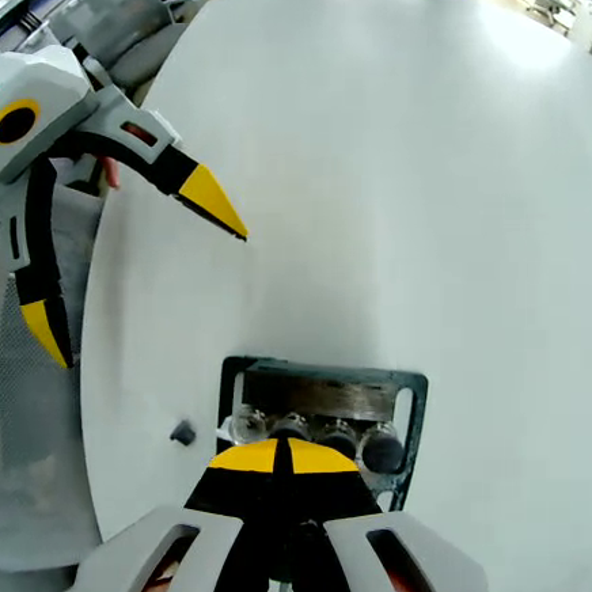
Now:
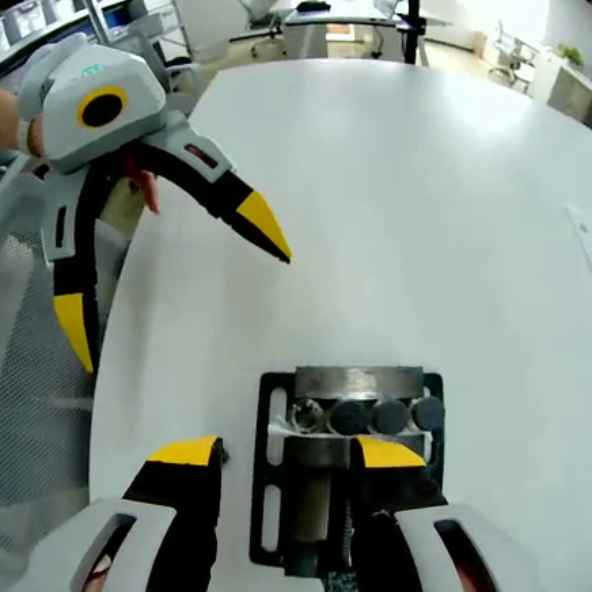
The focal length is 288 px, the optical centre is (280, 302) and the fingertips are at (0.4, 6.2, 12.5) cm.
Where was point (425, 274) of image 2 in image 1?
[431, 247]
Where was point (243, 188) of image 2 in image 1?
[187, 162]
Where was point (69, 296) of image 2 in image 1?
[33, 304]
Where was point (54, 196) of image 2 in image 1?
[4, 206]
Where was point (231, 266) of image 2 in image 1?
[199, 238]
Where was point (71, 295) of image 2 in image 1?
[34, 303]
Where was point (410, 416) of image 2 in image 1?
[363, 444]
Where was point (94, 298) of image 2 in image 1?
[59, 295]
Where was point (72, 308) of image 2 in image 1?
[37, 315]
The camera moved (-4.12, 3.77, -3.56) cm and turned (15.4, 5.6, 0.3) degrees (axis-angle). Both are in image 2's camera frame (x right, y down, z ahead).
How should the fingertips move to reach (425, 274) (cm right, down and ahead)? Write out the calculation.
Match in image 1: (431, 247)
Lens distortion: significant, but it mostly cancels in the depth
Corrected for the turn = (431, 247) rotated by (-15.4, -5.6, -0.3) degrees = (395, 325)
Disparity in y = 325 - 274 = 51 px
Pixels from centre = 325 - 302 = 23 px
Depth = (focal length * move down - pixels from centre * move ahead) / disparity = (288 * 3.77 - 23 * (-3.56)) / 51 = (1085.76 - (-81.88)) / 51 = 1167.64 / 51 = 22.9 cm
Right of the camera: about 12.7 cm
Down from the camera: about -2.4 cm
From the fingertips = (right, down, depth) - fingertips = (12.7, -2.4, 22.9) - (0.4, 6.2, 12.5) = (12.3, -8.6, 10.4) cm
Would the fingertips close on that exact spot? no
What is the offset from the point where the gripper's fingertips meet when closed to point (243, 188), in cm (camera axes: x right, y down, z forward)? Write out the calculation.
Match in image 1: (187, 162)
Lens distortion: too large to triangulate
Estimated depth: about 17.2 cm
Right of the camera: about -2.3 cm
Down from the camera: about -7.3 cm
From the fingertips = (right, down, depth) - fingertips = (-2.3, -7.3, 17.2) - (0.4, 6.2, 12.5) = (-2.7, -13.5, 4.7) cm
Would the fingertips close on that exact spot? no
